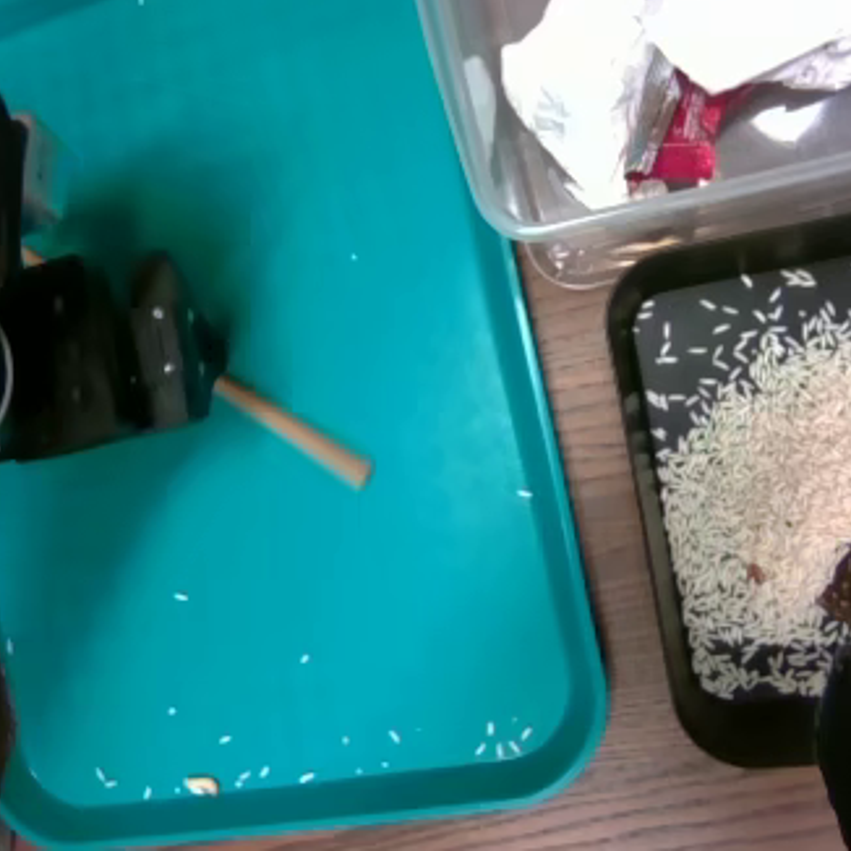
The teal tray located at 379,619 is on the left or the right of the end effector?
Pretty sure it's left.
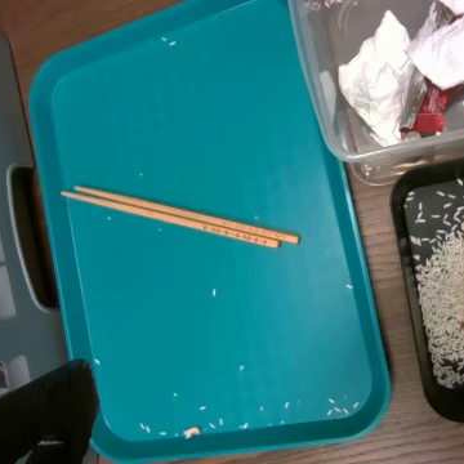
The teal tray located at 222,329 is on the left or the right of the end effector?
Pretty sure it's left.
